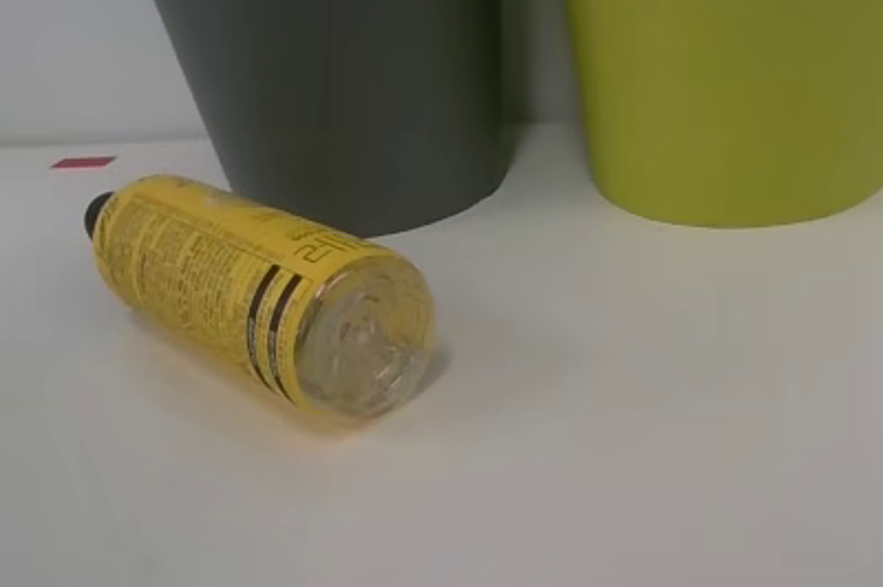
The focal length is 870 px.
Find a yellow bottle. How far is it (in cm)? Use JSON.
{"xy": [296, 310], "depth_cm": 27.7}
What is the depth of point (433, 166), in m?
0.442
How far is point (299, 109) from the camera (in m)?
0.408
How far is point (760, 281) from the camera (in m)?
0.373
